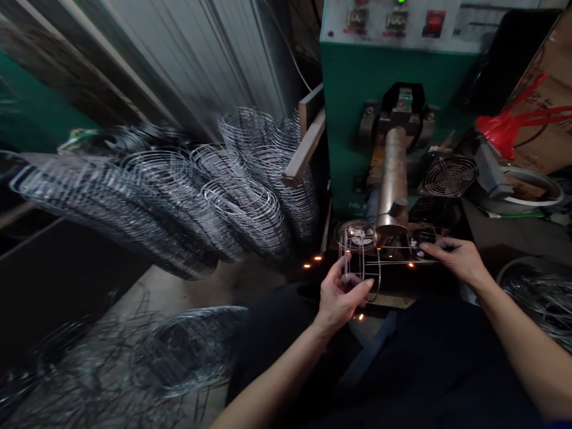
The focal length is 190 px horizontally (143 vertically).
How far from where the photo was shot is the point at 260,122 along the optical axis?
0.774 m

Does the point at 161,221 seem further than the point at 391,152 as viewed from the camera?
Yes

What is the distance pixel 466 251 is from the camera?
23.5 centimetres

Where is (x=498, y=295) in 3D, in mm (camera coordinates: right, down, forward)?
(311, 164, 195)

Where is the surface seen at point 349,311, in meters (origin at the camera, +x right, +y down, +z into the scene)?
(0.093, 0.195, 0.270)

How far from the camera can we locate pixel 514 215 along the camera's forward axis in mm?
520

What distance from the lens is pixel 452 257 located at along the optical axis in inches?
9.61

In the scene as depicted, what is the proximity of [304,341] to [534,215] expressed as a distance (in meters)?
1.060

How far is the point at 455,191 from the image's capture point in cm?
41.6

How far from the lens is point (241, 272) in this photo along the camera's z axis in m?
1.081

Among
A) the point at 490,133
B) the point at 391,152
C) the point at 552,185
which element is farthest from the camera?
the point at 552,185

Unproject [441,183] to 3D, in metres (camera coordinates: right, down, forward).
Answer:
(0.421, -0.117, 0.411)

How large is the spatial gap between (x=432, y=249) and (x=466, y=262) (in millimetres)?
58

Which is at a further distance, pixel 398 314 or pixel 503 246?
pixel 398 314

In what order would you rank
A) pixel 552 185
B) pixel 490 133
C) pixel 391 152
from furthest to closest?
pixel 552 185
pixel 490 133
pixel 391 152

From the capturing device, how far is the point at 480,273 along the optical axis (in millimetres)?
217

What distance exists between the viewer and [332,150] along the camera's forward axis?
0.531 metres

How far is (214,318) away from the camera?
0.584 m

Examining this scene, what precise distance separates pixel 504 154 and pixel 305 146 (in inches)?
20.09

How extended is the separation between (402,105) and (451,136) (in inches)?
7.72

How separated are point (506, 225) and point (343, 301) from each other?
86.6 centimetres

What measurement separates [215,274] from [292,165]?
1.033 meters
